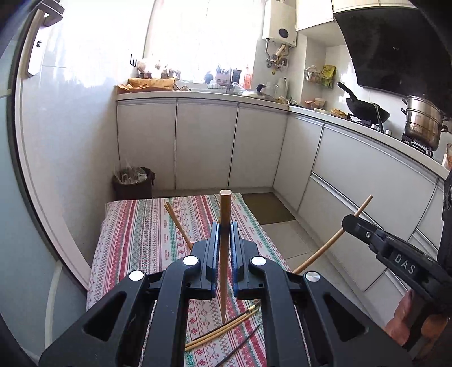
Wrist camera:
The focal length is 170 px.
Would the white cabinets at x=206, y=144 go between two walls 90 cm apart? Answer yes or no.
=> yes
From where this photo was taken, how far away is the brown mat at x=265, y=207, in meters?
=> About 1.332 m from the camera.
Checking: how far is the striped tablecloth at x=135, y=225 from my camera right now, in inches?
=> 22.0 in from the camera.
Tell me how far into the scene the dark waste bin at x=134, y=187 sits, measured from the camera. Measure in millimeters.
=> I'd estimate 879 mm.
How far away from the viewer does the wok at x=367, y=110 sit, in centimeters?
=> It's 68.6 cm away.
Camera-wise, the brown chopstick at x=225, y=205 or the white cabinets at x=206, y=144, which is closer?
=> That would be the brown chopstick.
